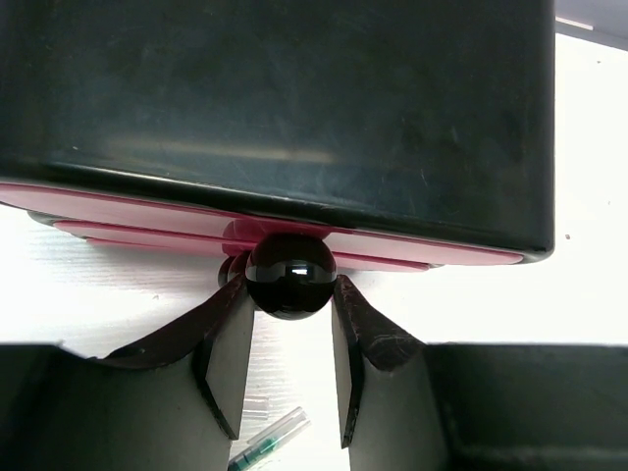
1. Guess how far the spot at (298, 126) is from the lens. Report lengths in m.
Roughly 0.101 metres from the viewpoint.
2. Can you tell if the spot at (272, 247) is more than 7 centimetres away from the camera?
yes
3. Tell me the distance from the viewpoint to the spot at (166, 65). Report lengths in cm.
Maybe 9.3 centimetres.
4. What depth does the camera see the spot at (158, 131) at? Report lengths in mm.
The camera is 91 millimetres from the spot at (158, 131).
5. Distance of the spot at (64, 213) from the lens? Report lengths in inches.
It's 4.9 inches away.
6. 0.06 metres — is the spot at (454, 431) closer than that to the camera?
yes
